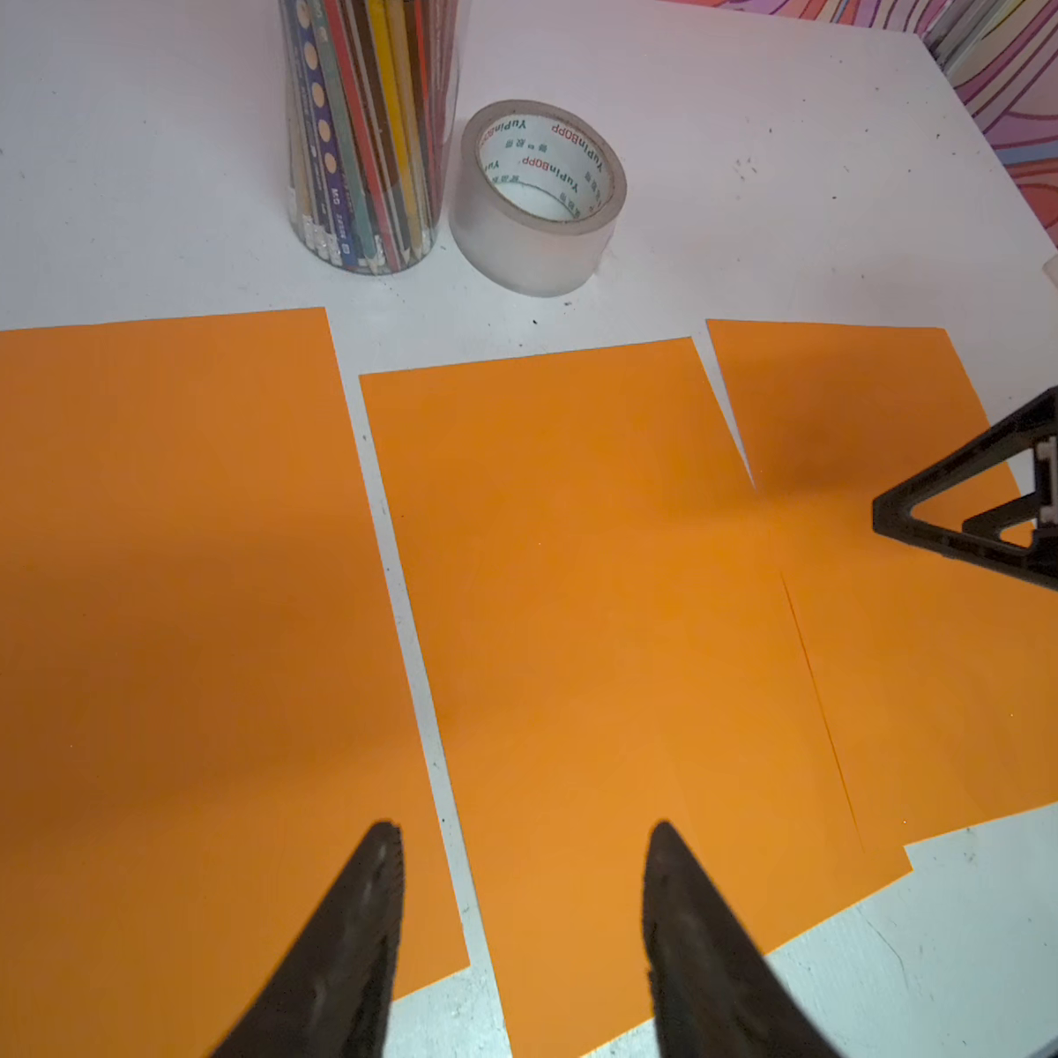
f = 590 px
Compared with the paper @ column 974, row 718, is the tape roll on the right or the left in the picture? left
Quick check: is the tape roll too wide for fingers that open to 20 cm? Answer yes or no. no
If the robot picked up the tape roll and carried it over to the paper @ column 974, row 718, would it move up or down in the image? down
